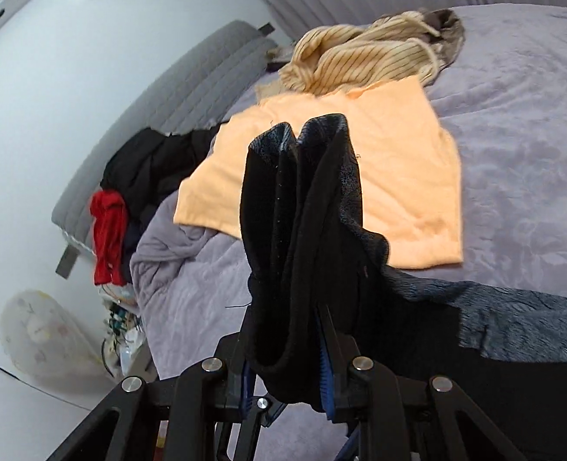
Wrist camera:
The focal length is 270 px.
In this image, pixel <154, 278> is behind pixel <306, 449> by roughly 49 cm.
The estimated depth of pixel <177, 226> from the camera is 74 cm.
Pixel <63, 215> sits 99 cm from the camera.
The nearer to the camera, of pixel <377, 118> and pixel <111, 375>, is pixel <377, 118>.
The camera sees pixel <89, 147> at a depth of 108 cm.
